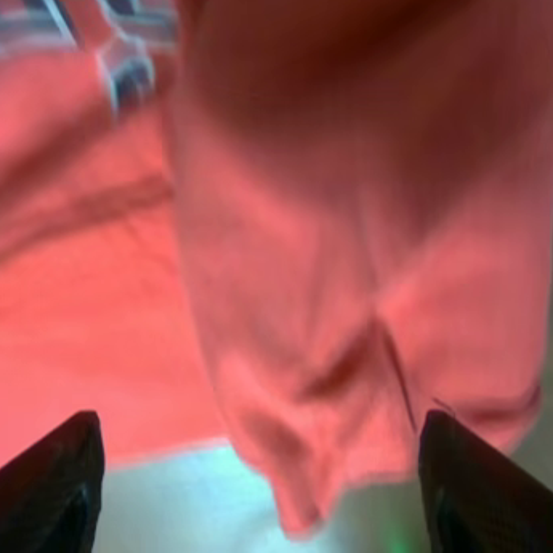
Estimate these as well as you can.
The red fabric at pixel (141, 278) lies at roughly eighteen centimetres from the camera.
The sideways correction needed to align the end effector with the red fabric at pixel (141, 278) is four centimetres left.
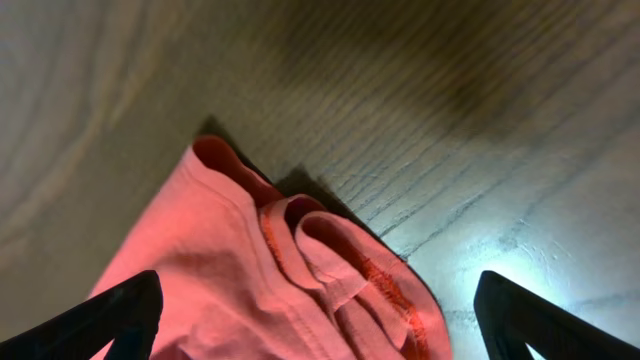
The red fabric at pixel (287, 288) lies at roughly sixteen centimetres from the camera.
